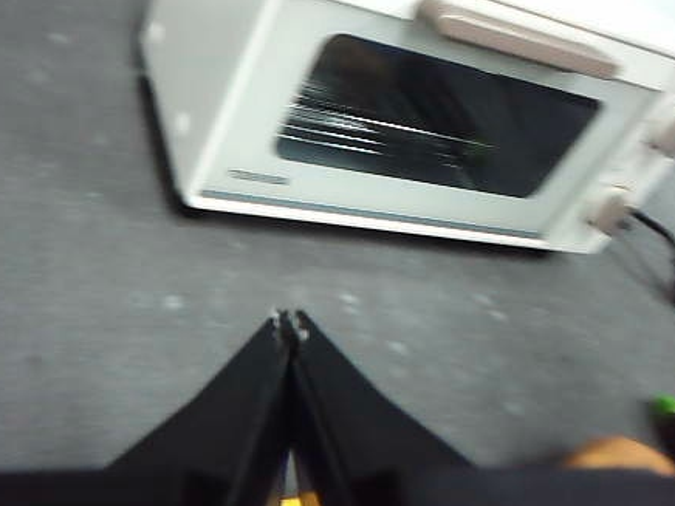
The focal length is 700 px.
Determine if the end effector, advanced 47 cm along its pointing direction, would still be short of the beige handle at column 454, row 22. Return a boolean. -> false
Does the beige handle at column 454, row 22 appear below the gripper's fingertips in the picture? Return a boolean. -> false
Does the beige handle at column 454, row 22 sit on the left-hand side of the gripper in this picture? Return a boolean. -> false
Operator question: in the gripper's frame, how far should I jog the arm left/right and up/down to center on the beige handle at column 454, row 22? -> right 8.3 cm, then up 2.7 cm
